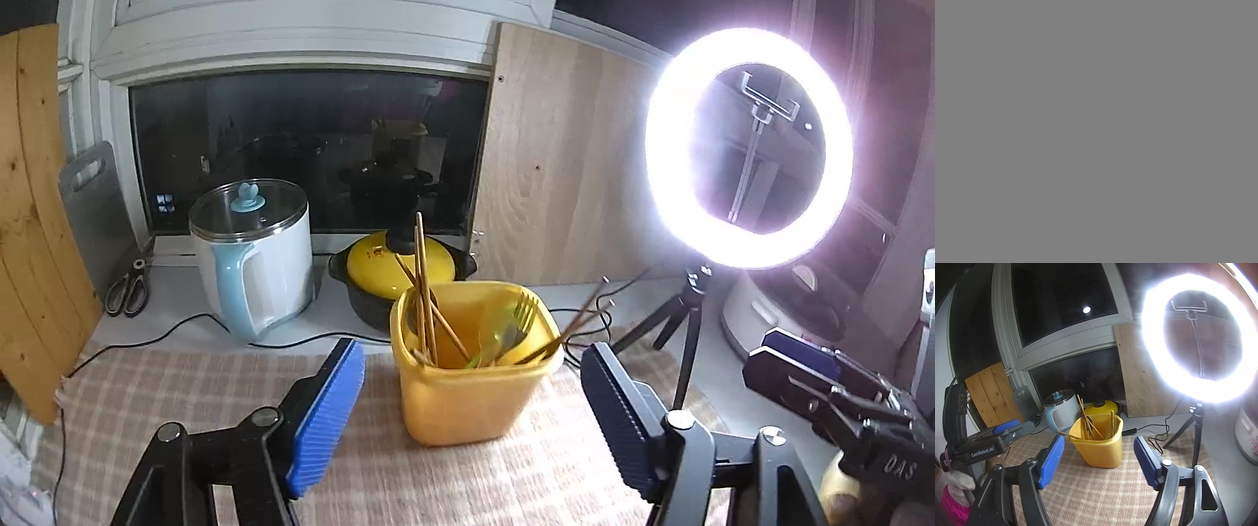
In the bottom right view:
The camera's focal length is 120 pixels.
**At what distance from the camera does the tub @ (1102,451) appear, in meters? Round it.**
I'd estimate 0.30 m.

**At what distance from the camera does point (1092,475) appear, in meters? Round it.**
I'd estimate 0.35 m.

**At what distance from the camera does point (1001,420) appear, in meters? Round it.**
I'd estimate 0.53 m.

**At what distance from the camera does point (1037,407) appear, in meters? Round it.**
I'd estimate 0.82 m.

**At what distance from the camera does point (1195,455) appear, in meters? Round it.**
I'd estimate 0.23 m.

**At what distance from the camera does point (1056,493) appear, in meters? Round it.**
I'd estimate 0.30 m.

